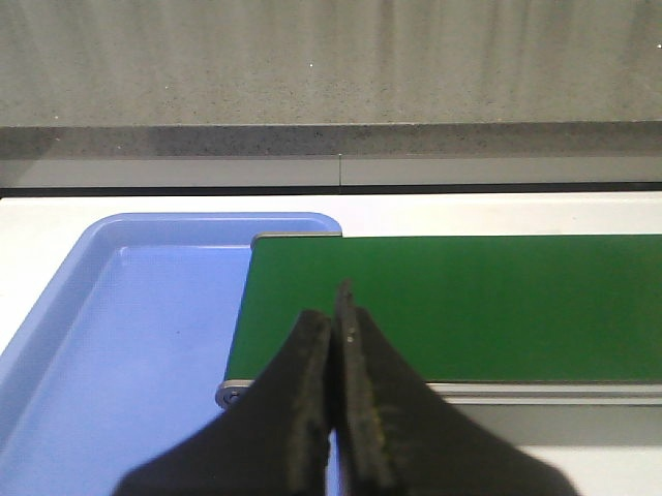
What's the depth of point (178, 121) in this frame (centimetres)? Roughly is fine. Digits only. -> 58
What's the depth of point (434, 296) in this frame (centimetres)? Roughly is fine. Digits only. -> 38
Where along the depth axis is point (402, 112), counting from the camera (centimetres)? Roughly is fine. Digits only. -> 59
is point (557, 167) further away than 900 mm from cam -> No
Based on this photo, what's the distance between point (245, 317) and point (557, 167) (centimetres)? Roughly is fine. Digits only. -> 43
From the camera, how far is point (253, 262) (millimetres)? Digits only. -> 419
